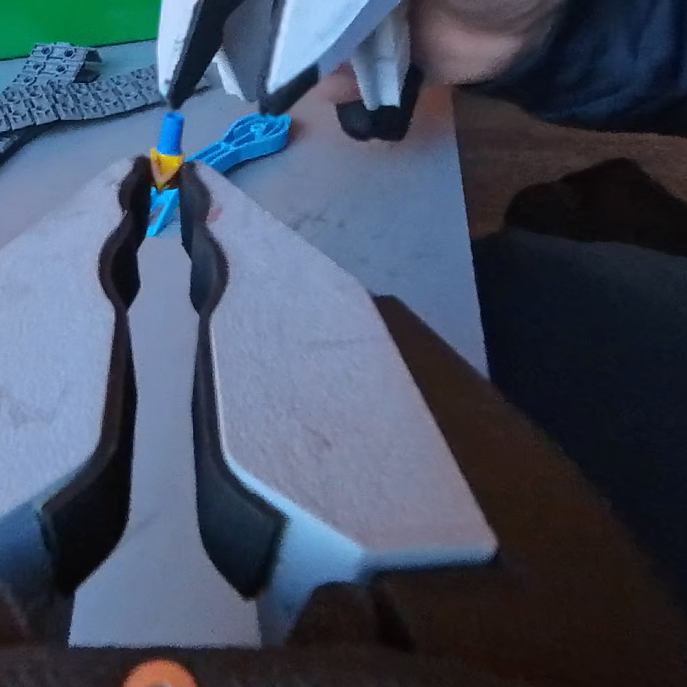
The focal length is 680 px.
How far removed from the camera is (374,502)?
7.5 centimetres

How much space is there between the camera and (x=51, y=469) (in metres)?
0.07

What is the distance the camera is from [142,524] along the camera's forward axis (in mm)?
191

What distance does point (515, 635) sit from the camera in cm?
6.8

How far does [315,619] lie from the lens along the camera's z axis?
6.4 cm

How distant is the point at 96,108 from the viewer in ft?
1.04

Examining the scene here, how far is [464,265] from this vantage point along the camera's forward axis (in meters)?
0.27

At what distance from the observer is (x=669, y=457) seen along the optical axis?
0.33 meters
